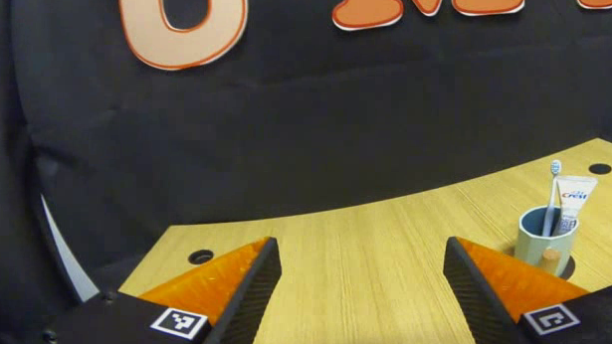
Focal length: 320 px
[request] If I'm looking through this camera, how far away is the spot at pixel (453, 79)?
[1] 20.0in
[2] 59.1in
[3] 34.4in
[4] 11.6in
[reply] [1]
[request] distance the spot at pixel (279, 79) and the spot at pixel (110, 73)
[1] 9.2in
[2] 14.7in
[reply] [2]
[request] camera to the spot at pixel (300, 146) distance pls
[1] 40.2in
[2] 23.3in
[reply] [2]
[request] Range to the spot at pixel (189, 39)?
[1] 39.8in
[2] 20.0in
[reply] [2]
[request] What's the camera depth reading for the spot at pixel (609, 5)?
[1] 14.5in
[2] 25.8in
[reply] [1]
[request] i need the depth for the spot at pixel (110, 73)
[1] 14.5in
[2] 21.8in
[3] 49.6in
[4] 32.9in
[reply] [2]
[request] So how far away from us is the spot at pixel (279, 79) in this picture?
[1] 8.2in
[2] 13.1in
[3] 33.7in
[4] 21.0in
[reply] [4]
